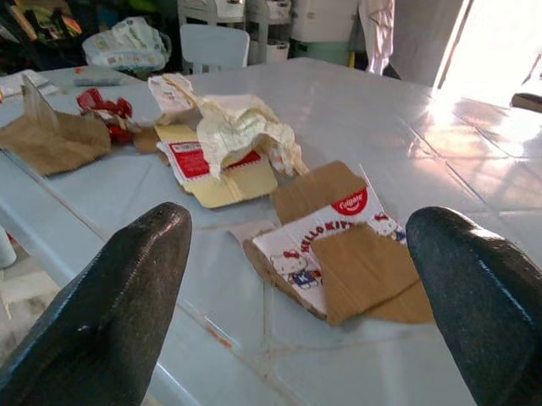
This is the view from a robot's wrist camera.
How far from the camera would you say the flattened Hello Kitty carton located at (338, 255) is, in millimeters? Its depth is about 238 millimeters.
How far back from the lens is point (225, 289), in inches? About 8.6 inches.
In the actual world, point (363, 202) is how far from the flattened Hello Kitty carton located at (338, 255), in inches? My estimate is 2.6 inches.
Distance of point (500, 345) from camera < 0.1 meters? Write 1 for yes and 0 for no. 1
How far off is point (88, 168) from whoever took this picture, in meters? Estimated at 0.319 meters.
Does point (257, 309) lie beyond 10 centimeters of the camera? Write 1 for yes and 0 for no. 1
